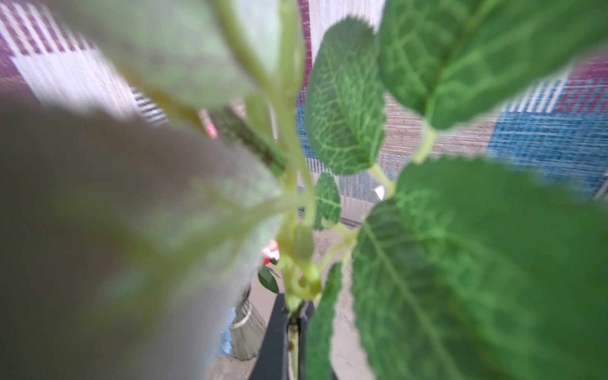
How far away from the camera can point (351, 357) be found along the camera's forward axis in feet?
1.683

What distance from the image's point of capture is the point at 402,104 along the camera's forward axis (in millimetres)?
73

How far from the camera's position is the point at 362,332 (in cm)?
6.0

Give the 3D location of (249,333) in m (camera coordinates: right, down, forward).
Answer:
(-0.105, 0.330, 0.502)

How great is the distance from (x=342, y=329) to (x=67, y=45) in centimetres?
84.1

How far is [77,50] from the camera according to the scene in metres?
0.415

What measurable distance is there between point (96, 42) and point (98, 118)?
1.3cm

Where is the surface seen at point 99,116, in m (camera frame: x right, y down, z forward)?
(-0.039, -0.013, 0.042)

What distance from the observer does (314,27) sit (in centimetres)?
60.6

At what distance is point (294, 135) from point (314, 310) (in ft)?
0.216

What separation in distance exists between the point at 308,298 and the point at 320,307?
1.4 cm

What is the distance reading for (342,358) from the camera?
20.23 inches

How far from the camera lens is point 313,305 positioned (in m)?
0.088

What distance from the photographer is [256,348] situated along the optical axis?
1.719 feet

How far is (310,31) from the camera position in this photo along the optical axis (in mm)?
615

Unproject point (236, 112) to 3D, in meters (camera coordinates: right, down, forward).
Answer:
(-0.019, -0.022, 0.070)
